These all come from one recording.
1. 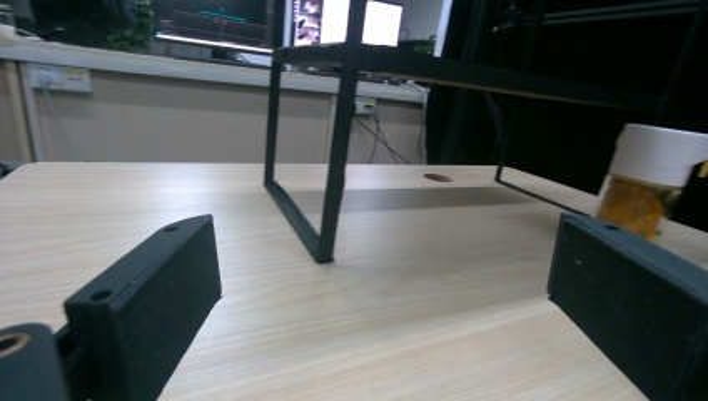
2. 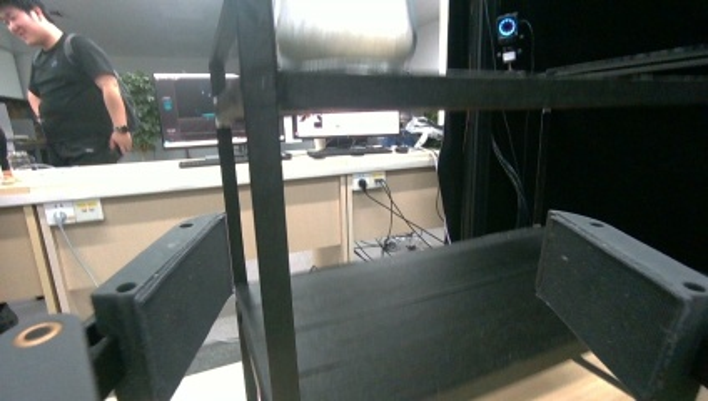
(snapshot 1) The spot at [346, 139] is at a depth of 26.6 centimetres.
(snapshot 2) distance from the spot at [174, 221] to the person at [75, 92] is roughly 114.1 centimetres
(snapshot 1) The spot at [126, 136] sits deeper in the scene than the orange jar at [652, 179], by 103.0 centimetres.
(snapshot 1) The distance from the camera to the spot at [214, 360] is 19.2 centimetres.
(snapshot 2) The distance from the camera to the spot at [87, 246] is 128.1 centimetres.
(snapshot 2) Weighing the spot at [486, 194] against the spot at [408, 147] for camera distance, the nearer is the spot at [486, 194].
